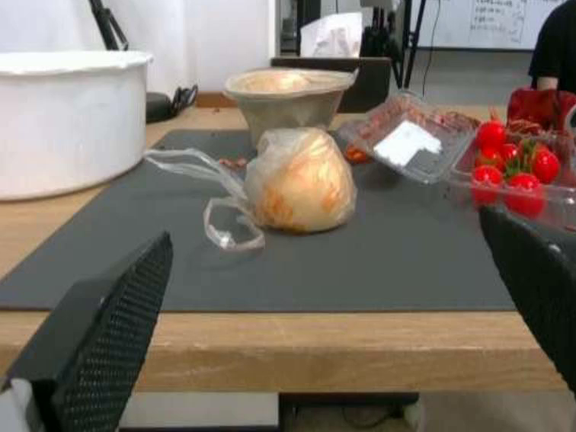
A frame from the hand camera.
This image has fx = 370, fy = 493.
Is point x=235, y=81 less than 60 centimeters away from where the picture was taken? Yes.
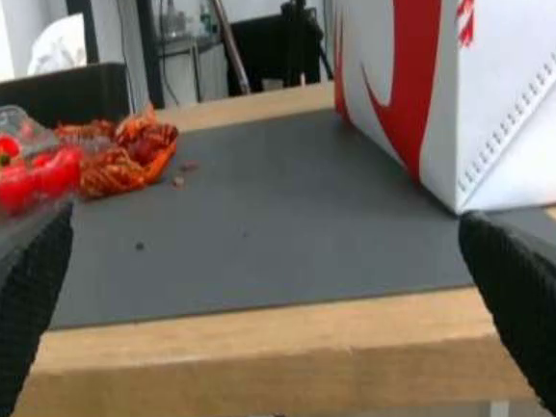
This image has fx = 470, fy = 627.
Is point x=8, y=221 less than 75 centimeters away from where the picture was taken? Yes.
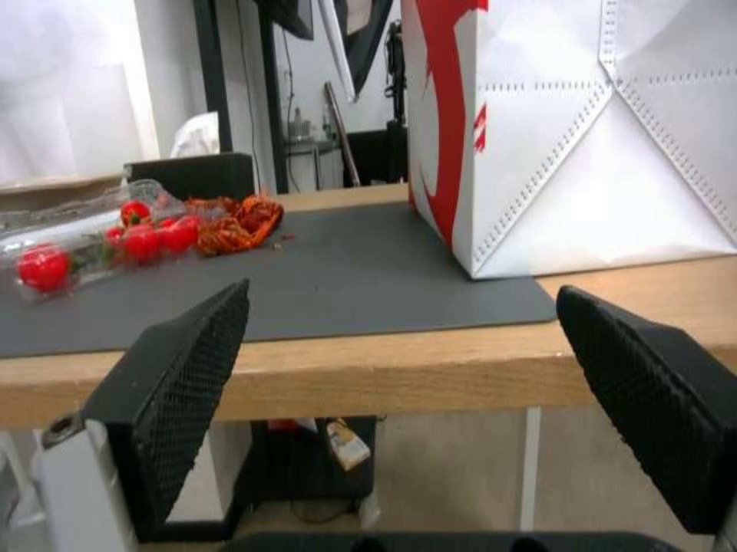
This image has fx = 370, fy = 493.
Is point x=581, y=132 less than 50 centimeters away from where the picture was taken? Yes.
